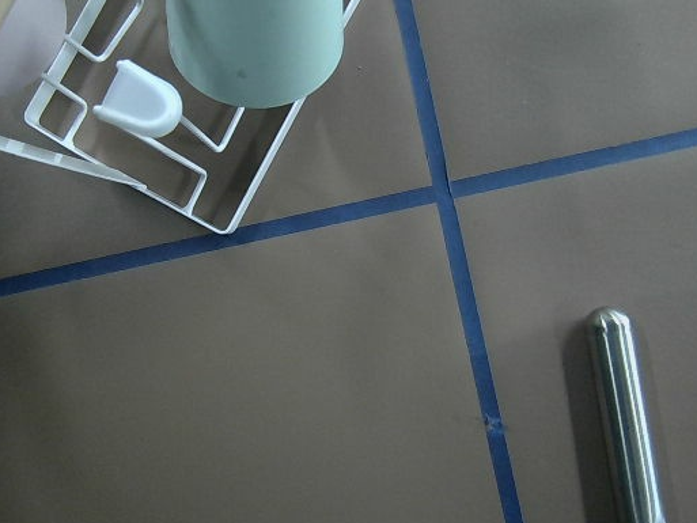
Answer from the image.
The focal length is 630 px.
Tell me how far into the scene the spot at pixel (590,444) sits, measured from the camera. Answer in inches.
13.9
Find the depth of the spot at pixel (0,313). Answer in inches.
14.2
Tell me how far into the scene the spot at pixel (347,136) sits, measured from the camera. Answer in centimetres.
35.3
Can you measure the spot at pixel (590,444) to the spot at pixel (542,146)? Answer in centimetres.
16.8
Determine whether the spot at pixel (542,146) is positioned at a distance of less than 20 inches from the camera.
Yes.
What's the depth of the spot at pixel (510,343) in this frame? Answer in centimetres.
35.4
